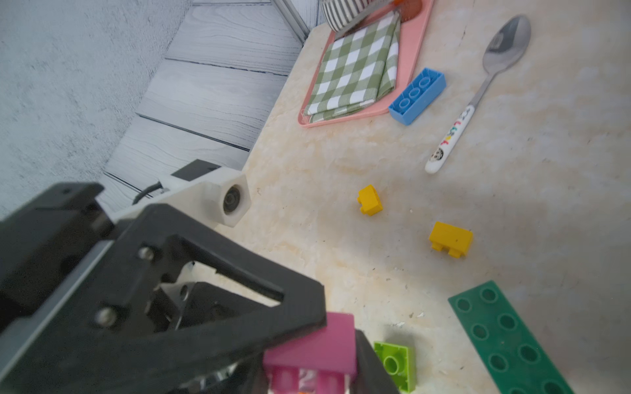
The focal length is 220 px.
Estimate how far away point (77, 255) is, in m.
0.075
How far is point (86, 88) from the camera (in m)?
0.424
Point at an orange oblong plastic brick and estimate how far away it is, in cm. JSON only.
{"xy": [448, 235], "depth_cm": 20.8}
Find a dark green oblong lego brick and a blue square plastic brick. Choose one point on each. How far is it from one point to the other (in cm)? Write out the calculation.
Dark green oblong lego brick: at (522, 370), depth ≈ 12.3 cm
Blue square plastic brick: at (428, 84), depth ≈ 27.0 cm
Offset across the image ≈ 22.8 cm
Depth offset = 27.0 - 12.3 = 14.7 cm
Straight-line distance = √(offset across the image² + depth offset²) = √(22.8² + 14.7²) = 27.1 cm
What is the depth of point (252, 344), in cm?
6.3
